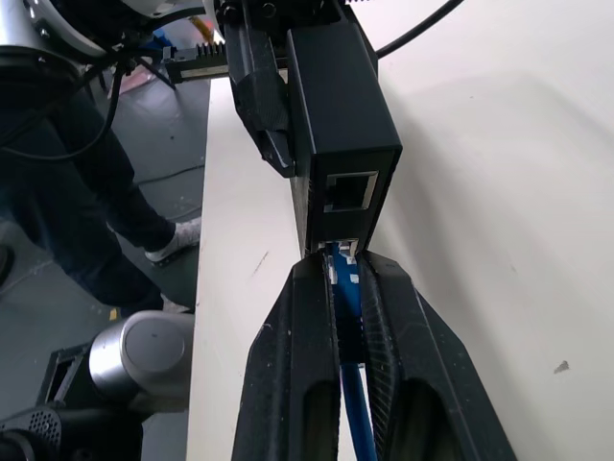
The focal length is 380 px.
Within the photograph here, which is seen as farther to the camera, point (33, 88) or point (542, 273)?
point (33, 88)

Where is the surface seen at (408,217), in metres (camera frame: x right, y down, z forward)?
(0.061, -0.007, 0.219)

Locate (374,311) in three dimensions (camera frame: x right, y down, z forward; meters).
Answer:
(0.014, 0.015, 0.072)

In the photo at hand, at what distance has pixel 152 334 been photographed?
365 millimetres

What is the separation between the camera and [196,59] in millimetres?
148

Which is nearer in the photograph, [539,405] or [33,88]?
[539,405]

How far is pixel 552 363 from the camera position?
15.5 cm

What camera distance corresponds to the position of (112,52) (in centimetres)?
24.2

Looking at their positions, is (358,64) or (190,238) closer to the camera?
(358,64)

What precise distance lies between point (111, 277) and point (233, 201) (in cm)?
81.8

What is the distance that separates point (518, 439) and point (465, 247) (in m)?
0.089

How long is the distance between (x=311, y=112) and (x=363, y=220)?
0.029 metres

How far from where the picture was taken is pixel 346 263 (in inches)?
3.60

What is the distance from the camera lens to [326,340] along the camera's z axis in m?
0.065

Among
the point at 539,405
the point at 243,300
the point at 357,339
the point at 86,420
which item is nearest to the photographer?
the point at 357,339

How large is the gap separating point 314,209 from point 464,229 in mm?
143

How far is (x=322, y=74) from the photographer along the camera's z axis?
8.7 centimetres

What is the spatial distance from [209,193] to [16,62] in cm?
13.8

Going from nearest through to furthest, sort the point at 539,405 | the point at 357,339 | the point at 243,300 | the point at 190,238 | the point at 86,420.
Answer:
the point at 357,339 < the point at 539,405 < the point at 243,300 < the point at 86,420 < the point at 190,238

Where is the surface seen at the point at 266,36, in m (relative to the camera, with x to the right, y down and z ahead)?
(-0.011, -0.061, 0.118)

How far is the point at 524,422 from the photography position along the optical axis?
14.6 cm

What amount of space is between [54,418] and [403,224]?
0.298 m

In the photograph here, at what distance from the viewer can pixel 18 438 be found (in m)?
0.274
